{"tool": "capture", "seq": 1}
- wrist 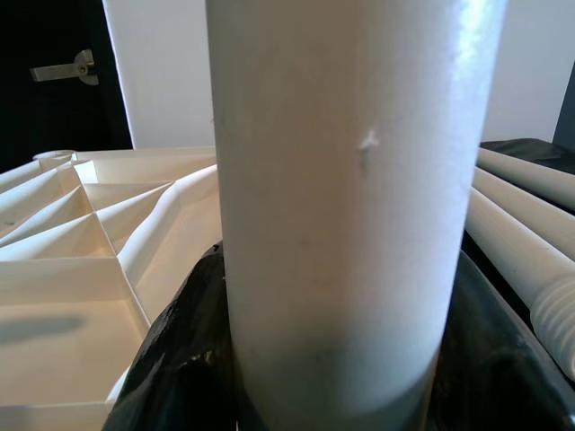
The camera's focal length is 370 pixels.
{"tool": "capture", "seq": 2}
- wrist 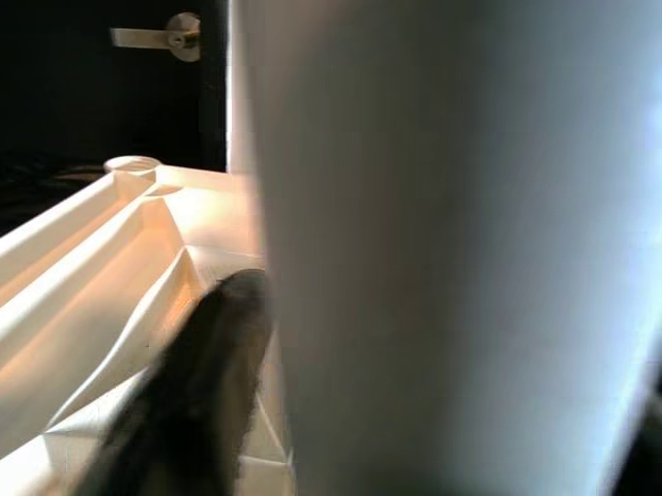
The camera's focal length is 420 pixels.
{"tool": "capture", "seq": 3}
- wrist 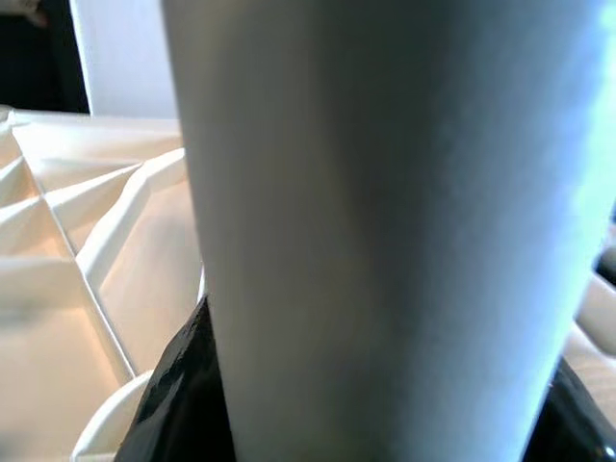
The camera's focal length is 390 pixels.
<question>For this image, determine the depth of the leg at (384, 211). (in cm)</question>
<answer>4.9cm.</answer>
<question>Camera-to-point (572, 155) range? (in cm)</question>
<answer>4.7cm.</answer>
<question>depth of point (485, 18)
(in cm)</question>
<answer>4.2cm.</answer>
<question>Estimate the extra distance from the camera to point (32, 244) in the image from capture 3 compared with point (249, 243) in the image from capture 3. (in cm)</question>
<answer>21.1cm.</answer>
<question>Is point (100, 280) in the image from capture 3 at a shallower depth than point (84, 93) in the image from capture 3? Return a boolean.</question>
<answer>True</answer>
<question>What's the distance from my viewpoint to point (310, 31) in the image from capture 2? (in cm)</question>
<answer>4.9cm.</answer>
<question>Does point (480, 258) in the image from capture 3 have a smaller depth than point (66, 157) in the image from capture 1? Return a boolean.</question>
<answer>True</answer>
